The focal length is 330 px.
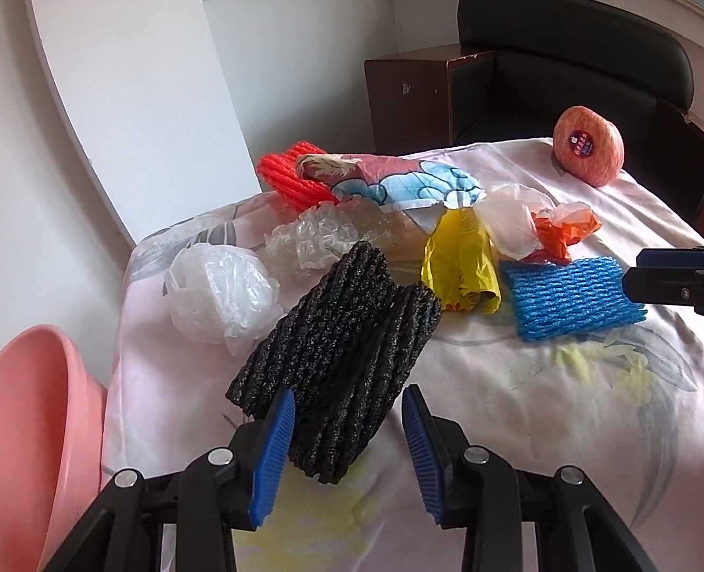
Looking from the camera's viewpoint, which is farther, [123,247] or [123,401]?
[123,247]

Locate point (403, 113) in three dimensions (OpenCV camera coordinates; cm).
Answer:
(10.6, -35.9, 60.9)

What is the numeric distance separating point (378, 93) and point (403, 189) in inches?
22.26

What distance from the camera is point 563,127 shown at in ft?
0.786

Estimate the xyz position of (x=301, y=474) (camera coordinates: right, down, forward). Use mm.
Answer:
(-22, 81, 124)

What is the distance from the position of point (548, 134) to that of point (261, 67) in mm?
795

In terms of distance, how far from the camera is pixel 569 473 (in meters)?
0.061

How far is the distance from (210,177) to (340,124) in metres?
0.712

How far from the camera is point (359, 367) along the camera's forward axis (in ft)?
0.412

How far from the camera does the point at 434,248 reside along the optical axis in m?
0.186

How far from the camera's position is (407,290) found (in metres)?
0.146

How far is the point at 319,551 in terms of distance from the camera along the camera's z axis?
9.8 cm

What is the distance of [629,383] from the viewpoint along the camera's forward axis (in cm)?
12.4

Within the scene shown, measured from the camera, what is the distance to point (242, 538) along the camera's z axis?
0.103 m

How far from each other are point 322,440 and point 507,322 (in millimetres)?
116

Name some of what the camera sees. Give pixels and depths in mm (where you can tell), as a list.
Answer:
- white board (129, 84): 336 mm
- patterned wrapper (395, 180): 165 mm
- dark cabinet (416, 94): 565 mm
- red foam net (288, 172)
- pink basin (27, 462)
- white bag (219, 292): 147 mm

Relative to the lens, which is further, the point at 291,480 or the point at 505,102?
the point at 505,102

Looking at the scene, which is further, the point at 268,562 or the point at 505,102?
the point at 505,102
